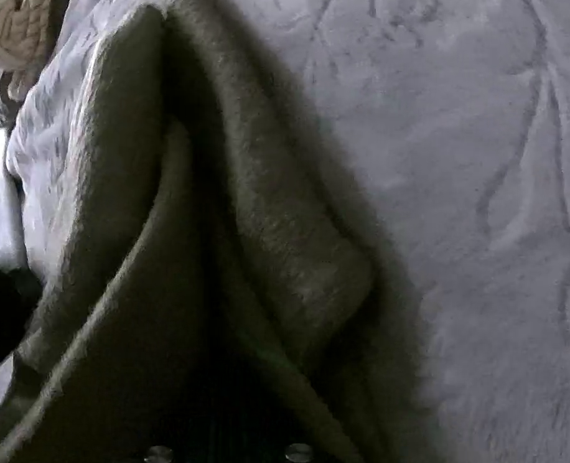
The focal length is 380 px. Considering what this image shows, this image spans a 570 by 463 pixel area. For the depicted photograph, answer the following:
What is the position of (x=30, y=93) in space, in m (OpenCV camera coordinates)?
(-0.300, -0.184, 0.374)

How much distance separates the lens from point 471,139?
0.240 feet

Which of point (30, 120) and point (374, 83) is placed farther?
point (30, 120)

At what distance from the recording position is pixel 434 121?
0.080 meters

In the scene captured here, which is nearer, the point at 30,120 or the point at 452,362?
the point at 452,362

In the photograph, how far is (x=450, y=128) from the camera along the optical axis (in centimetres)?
7.7

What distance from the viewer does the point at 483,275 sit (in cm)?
7.2

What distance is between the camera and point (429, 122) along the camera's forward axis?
3.18 inches

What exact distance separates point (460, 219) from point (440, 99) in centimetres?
2.7

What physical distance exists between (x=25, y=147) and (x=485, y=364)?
555mm

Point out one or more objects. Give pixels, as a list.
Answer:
- fleece [119, 231]

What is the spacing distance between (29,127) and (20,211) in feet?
1.217

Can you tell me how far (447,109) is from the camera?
0.253 ft

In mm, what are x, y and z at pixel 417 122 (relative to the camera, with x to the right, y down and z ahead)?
(31, -26, 83)

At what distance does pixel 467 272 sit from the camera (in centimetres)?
7.5

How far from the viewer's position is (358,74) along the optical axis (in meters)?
0.095

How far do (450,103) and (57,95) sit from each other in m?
0.366
